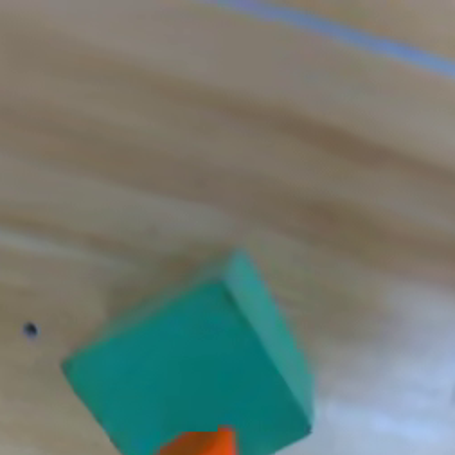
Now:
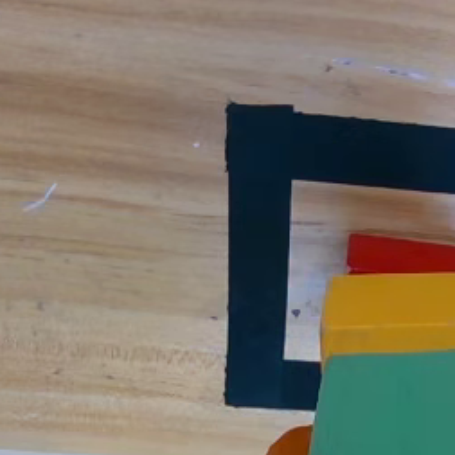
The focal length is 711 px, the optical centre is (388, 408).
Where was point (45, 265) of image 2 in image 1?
out of view
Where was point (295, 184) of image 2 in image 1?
out of view
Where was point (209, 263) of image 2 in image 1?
out of view
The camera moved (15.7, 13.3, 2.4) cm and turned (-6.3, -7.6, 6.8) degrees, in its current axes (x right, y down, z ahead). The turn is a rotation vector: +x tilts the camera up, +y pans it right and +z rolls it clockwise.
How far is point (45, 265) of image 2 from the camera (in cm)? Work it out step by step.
In image 1: out of view, so can't triangulate
Depth ≈ 23.3 cm
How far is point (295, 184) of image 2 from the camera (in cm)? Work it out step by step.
In image 1: out of view, so can't triangulate
Depth ≈ 22.4 cm
